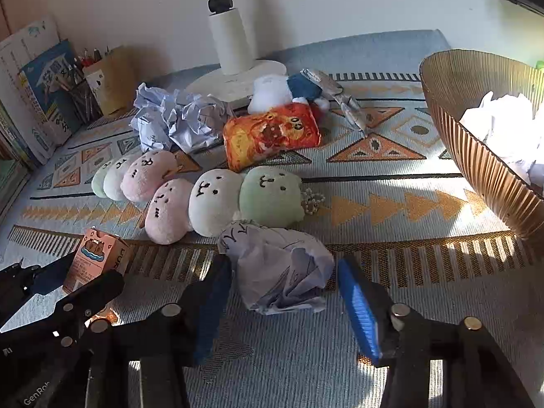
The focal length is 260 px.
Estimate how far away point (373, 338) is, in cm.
6.9
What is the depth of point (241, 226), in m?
0.12
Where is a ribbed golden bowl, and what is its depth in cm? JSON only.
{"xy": [486, 167], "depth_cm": 9.3}
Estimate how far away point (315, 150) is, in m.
0.22
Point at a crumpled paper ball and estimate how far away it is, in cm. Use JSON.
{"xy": [283, 274], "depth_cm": 11.1}
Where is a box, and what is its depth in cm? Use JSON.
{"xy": [99, 258], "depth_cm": 13.5}
